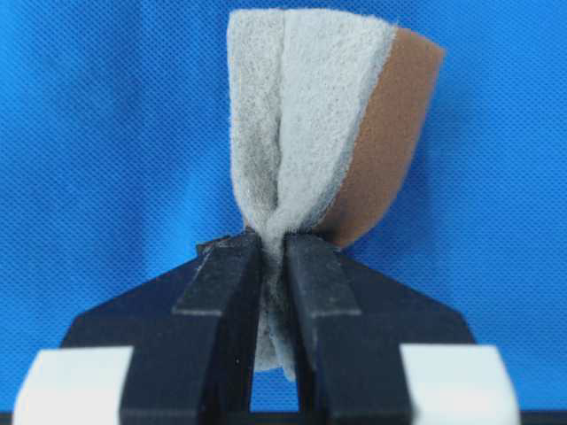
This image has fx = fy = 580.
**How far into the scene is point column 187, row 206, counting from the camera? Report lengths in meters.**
Close to 0.165 m.

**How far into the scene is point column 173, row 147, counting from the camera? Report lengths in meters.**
Close to 0.163 m.

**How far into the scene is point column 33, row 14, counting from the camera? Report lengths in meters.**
Close to 0.155 m.

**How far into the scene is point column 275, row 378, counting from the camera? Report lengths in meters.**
Close to 0.184 m.

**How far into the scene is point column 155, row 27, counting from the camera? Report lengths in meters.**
Close to 0.156 m.

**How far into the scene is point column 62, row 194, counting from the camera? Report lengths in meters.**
Close to 0.165 m.

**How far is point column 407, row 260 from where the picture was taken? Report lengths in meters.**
Roughly 0.171 m.

